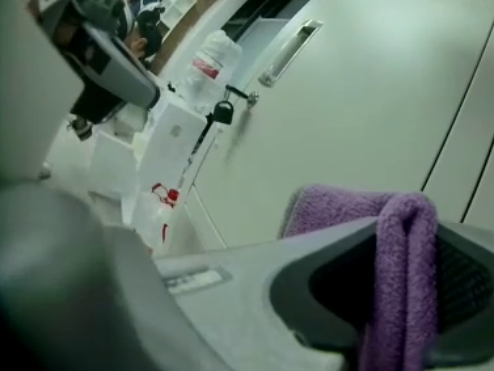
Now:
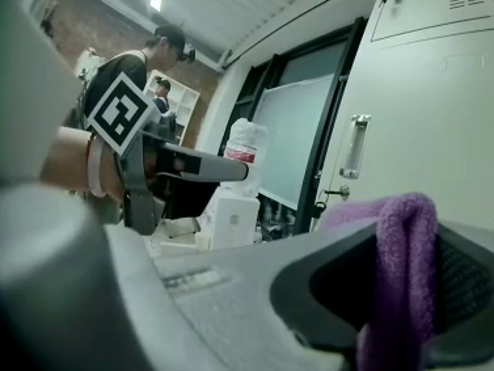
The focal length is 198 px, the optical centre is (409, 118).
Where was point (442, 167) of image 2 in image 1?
[373, 94]
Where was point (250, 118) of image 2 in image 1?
[235, 39]
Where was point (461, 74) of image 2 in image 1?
[448, 3]
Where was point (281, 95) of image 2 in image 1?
[272, 26]
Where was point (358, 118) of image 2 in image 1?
[306, 23]
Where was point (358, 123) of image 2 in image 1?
[304, 29]
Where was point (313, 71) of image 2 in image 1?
hidden
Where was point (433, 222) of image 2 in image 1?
on the gripper
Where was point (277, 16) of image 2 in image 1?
out of view
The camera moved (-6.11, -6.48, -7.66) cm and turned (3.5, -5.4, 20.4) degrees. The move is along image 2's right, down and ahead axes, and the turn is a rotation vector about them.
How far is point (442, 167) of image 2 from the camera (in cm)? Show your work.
Same point in image 1: (373, 94)
Lens distortion: small
With the camera's turn undone = (373, 94) rotated by (-3.5, 5.4, -20.4) degrees = (388, 117)
Parallax in x = 388 - 442 = -54 px
Pixels from centre = 388 - 409 = -21 px
Depth = (focal length × move right - pixels from centre × move ahead) / parallax = (198 × (-6.11) - (-21) × (-7.66)) / (-54) = (-1209.78 - 160.86) / (-54) = -1370.64 / (-54) = 25.4 cm
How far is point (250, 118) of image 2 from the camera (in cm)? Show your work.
Same point in image 1: (235, 39)
Lens distortion: too large to triangulate
Estimated depth ≈ 240.8 cm
